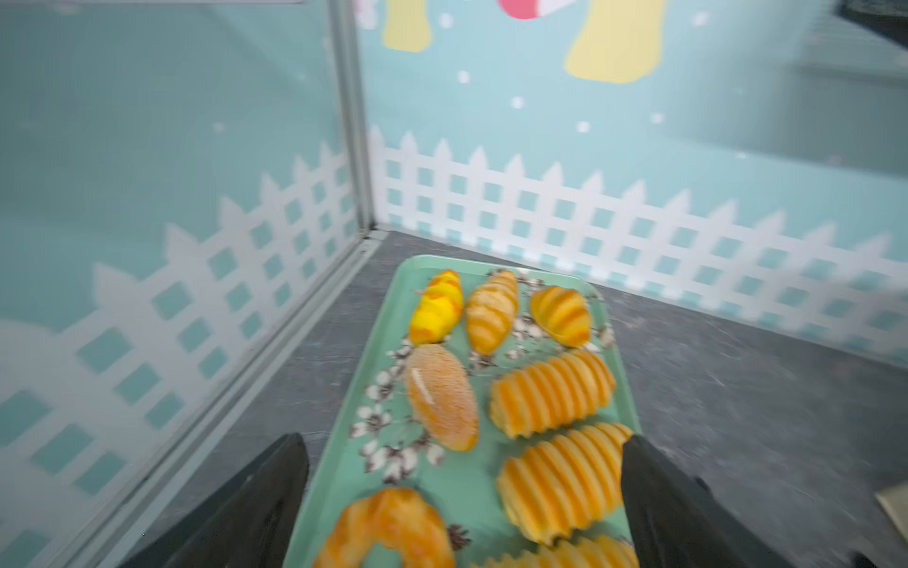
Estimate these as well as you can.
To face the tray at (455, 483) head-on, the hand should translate 0.2 cm left and 20.7 cm down.
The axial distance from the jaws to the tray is 12.1 cm.
